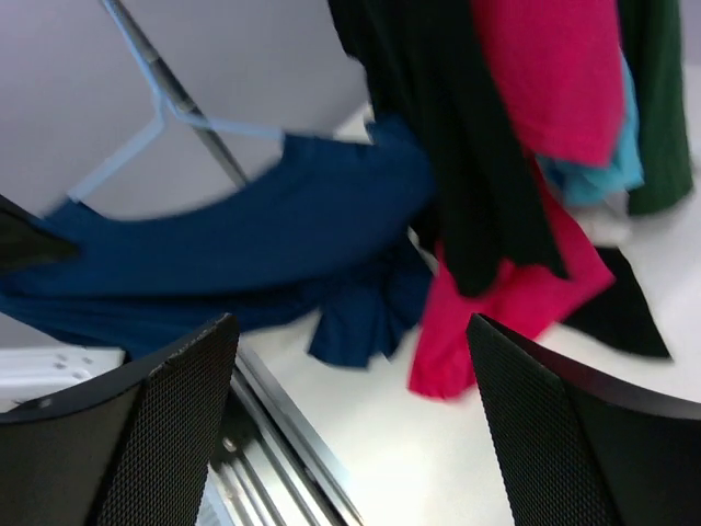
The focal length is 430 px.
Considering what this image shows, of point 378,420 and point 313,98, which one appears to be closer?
point 378,420

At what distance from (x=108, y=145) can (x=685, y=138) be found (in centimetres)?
71.4

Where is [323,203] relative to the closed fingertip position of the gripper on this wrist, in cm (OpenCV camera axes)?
(-2.4, -7.2, 20.0)

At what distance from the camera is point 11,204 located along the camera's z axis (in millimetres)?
308

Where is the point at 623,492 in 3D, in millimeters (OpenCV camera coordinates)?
(41, 34, 64)

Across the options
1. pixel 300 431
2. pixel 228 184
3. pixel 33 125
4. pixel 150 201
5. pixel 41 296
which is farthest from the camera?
pixel 228 184

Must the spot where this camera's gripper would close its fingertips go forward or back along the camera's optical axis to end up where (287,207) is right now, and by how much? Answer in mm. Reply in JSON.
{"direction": "forward", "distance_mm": 194}

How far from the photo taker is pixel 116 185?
26.20 inches

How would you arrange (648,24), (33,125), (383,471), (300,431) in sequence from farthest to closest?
(33,125) → (300,431) → (383,471) → (648,24)

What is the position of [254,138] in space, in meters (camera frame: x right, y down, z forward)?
(-0.181, -0.233, 0.771)

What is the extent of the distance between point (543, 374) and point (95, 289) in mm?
366

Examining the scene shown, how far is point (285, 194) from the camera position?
331 mm

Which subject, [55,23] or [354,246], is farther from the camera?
[55,23]

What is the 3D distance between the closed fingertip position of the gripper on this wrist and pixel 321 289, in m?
0.377

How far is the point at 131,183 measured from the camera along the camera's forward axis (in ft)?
2.220

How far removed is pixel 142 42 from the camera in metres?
0.462

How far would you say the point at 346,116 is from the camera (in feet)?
2.807

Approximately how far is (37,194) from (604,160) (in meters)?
0.709

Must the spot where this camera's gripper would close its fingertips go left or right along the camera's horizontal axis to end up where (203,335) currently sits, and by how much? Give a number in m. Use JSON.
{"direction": "left", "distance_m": 0.040}

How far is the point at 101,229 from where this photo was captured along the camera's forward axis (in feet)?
1.051

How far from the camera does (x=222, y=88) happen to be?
2.286 feet

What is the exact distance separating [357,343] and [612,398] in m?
0.458

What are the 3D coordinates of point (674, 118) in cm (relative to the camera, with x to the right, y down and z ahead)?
(27.2, -12.7, 36.2)

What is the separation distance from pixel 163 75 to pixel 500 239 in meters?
0.417

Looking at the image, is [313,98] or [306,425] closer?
[306,425]

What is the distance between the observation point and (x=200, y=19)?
2.058 feet

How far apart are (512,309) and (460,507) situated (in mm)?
200
